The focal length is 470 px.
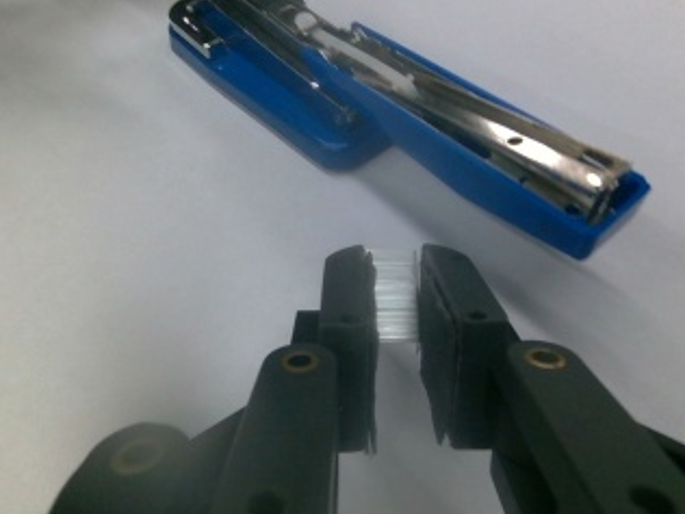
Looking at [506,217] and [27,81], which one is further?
[27,81]

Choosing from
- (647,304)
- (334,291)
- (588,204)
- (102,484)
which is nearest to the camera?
(102,484)

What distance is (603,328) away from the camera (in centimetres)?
12.7

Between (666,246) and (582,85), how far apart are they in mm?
78

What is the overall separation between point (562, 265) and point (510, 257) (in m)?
0.015

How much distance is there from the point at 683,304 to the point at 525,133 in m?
0.067

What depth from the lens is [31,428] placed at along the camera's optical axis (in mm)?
128

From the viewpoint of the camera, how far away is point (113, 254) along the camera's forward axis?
159 mm

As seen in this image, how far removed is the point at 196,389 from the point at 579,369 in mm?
100

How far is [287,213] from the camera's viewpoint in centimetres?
16.1

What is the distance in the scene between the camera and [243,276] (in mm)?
149

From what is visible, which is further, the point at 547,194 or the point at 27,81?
the point at 27,81

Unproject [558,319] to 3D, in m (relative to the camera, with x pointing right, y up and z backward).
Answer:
(0.060, -0.018, -0.130)

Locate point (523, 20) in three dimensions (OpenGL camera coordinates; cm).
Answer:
(8.3, 10.8, -21.2)

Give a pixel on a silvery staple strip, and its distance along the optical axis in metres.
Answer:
(395, 296), 0.093 metres

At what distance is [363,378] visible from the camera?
0.244ft

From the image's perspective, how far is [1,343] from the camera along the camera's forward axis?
0.144m

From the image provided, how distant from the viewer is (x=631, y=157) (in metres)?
0.161
